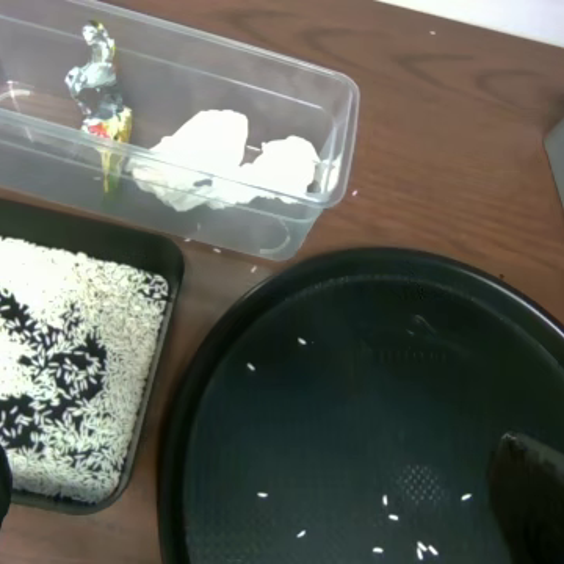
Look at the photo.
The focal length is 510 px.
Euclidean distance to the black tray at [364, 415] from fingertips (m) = 0.291
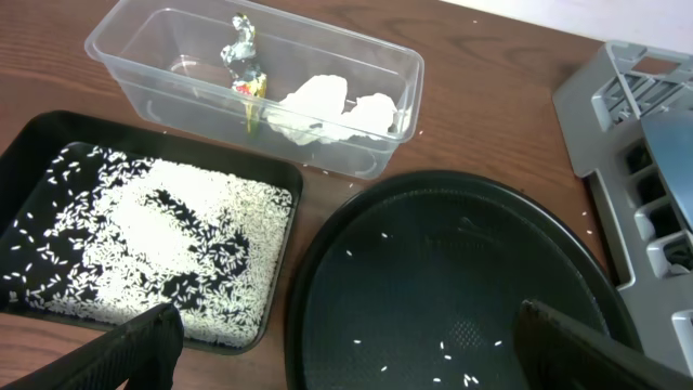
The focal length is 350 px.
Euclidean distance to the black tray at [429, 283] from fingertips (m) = 0.293
